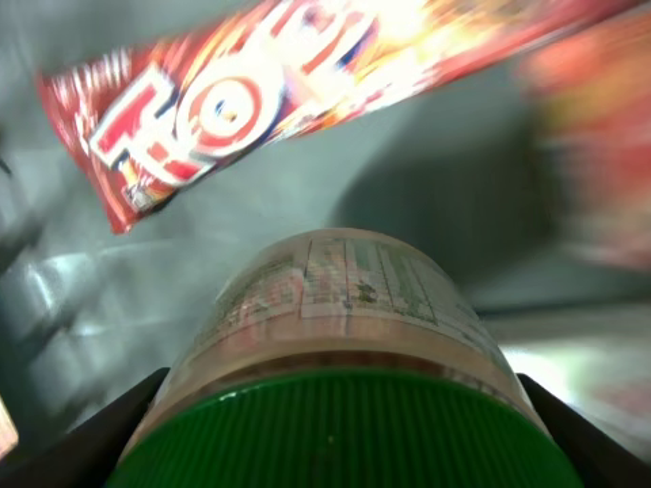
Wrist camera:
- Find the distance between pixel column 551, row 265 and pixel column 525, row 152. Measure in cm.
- 4.4 cm
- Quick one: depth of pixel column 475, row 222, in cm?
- 15.9 cm
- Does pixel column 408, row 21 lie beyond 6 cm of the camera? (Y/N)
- Y
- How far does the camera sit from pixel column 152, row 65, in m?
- 0.130 m
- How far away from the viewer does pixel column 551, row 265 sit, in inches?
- 6.4 in
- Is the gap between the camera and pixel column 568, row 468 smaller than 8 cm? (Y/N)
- Y
